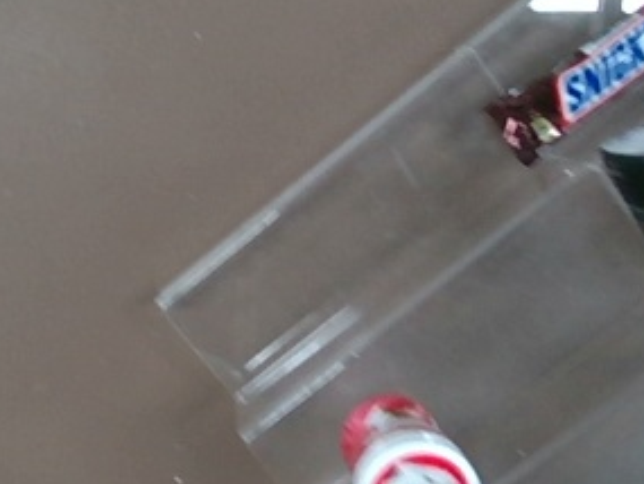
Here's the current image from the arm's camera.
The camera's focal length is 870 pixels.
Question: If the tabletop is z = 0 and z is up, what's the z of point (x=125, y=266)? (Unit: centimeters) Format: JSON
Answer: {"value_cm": 0.0}

